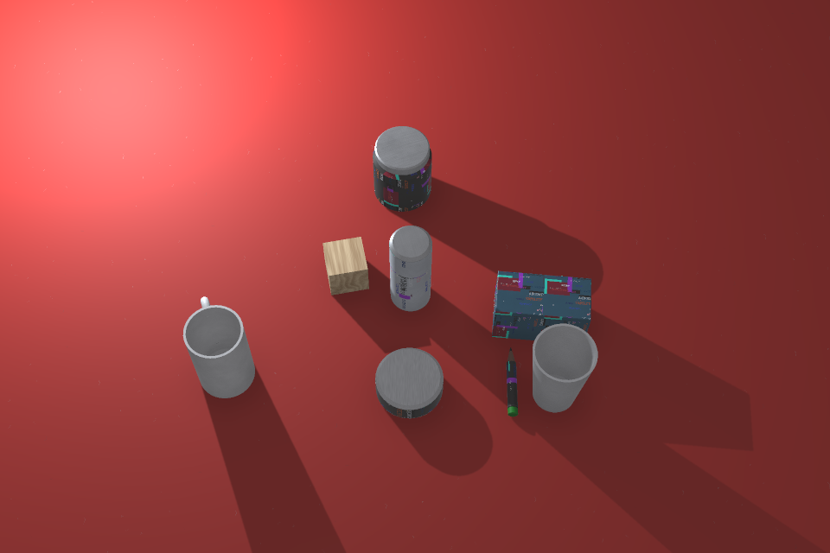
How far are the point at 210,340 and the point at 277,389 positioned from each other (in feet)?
0.344

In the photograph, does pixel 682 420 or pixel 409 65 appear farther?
pixel 409 65

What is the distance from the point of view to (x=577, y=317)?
134.0 cm

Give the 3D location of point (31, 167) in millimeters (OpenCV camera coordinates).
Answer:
(-548, -156, 1538)

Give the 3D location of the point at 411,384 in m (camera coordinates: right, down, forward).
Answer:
(-0.004, 0.134, 1.330)

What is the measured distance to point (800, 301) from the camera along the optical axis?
1433mm

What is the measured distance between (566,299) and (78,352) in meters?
0.631

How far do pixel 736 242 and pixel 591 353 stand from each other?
0.337 metres

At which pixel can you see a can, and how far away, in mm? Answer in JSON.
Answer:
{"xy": [410, 267], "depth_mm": 1320}

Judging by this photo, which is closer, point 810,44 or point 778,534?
point 778,534

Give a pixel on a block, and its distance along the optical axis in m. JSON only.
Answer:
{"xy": [346, 265], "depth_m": 1.398}

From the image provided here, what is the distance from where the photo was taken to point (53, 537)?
126.5cm

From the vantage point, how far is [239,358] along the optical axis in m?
1.293

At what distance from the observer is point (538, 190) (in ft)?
4.994

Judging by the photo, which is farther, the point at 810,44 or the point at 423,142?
the point at 810,44

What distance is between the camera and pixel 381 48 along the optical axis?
1655 mm

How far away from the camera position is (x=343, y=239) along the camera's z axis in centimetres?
141.8

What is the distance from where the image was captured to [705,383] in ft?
4.500

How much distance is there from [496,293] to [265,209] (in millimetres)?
363
